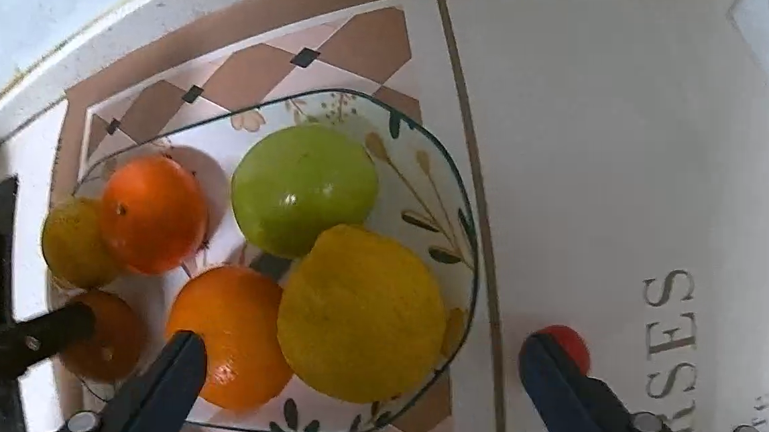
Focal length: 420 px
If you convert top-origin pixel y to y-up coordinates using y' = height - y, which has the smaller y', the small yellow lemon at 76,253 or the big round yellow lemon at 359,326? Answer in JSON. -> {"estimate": "the big round yellow lemon"}
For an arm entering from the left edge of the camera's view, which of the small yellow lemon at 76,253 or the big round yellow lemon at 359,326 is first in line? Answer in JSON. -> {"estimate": "the small yellow lemon"}
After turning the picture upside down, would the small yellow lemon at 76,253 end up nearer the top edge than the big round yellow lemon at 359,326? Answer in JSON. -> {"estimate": "no"}
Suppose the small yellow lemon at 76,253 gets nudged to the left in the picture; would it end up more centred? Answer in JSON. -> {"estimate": "no"}
